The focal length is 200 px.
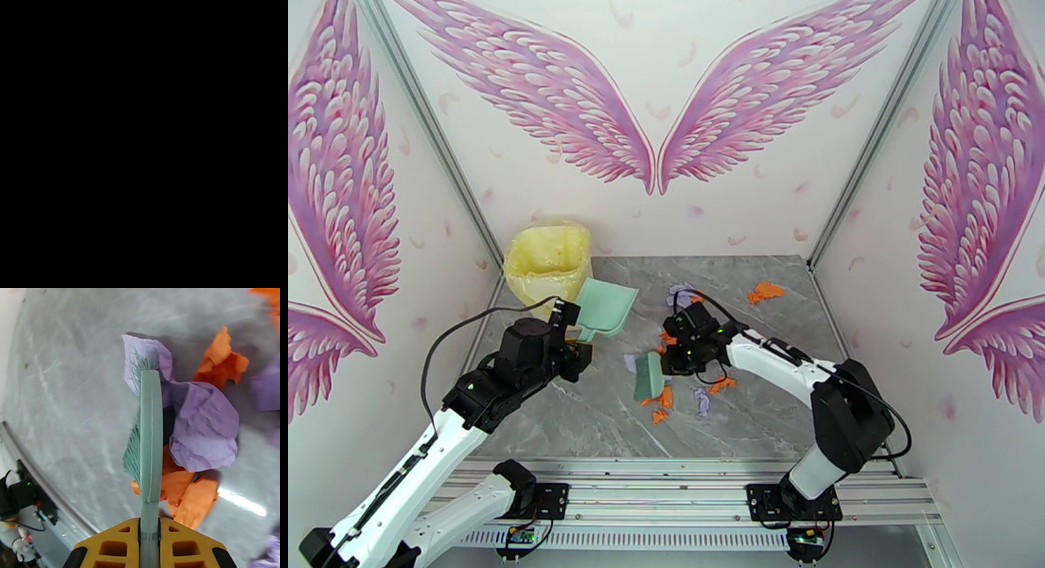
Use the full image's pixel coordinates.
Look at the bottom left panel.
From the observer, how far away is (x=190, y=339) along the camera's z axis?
0.150 m

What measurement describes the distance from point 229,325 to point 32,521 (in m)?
0.694

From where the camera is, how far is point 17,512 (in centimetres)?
32.8

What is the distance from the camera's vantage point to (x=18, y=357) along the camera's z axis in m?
0.371

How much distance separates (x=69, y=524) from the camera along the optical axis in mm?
336

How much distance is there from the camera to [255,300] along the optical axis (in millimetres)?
109

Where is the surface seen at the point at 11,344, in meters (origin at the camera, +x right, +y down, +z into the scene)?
(-0.361, -0.230, 0.406)

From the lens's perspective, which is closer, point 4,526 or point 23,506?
point 23,506

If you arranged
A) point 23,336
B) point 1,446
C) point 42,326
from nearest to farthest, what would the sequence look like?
point 42,326 → point 23,336 → point 1,446

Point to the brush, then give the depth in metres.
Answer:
(150, 426), 0.080 metres

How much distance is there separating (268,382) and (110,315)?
180 mm

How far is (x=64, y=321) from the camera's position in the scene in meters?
0.247

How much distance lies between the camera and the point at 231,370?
129 mm

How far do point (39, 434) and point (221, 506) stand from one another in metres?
0.326

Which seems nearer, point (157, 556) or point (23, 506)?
point (157, 556)

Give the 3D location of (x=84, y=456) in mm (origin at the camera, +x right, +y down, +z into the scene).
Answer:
(-76, 39, 256)

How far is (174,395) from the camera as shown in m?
0.133

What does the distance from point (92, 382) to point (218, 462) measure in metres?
0.166
